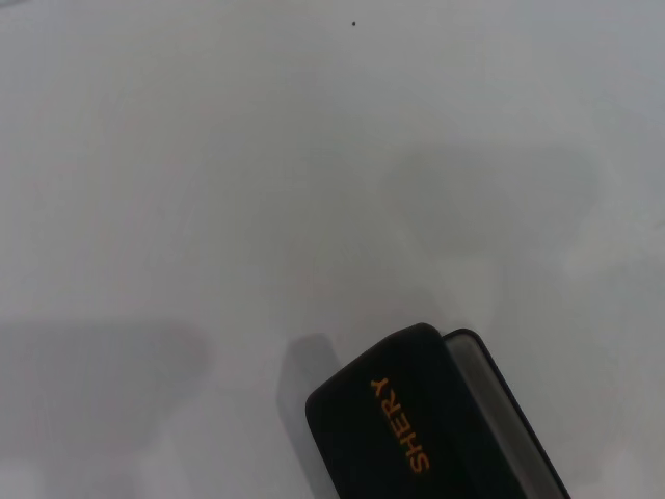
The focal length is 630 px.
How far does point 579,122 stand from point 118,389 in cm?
25.9

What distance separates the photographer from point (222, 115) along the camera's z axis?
306 mm

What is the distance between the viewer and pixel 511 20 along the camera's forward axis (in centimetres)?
35.3

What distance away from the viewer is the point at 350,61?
1.078ft

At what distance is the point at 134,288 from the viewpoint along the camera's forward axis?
0.879ft

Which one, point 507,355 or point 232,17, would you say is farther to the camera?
point 232,17

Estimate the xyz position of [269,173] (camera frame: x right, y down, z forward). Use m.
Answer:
(-0.026, -0.037, 0.298)

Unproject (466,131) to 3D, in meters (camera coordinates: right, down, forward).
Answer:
(0.071, -0.061, 0.321)

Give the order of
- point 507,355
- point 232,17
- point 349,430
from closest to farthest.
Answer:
point 349,430 < point 507,355 < point 232,17

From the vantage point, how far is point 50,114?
0.966 feet

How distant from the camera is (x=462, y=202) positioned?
30.5cm

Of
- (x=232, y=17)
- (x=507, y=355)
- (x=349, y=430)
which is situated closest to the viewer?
(x=349, y=430)

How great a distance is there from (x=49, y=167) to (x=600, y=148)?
0.27 metres

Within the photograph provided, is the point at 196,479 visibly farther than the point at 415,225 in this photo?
No

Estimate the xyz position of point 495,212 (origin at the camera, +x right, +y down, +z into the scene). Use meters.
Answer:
(0.082, -0.019, 0.305)

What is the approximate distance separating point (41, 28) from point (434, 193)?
0.683 ft

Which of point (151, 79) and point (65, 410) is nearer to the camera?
point (65, 410)

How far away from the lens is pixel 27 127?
0.953 ft

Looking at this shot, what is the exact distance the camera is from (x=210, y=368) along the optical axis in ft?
0.85

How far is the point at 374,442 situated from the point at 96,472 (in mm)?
106

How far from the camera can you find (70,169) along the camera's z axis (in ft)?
0.94

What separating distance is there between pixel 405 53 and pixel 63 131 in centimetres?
17.5
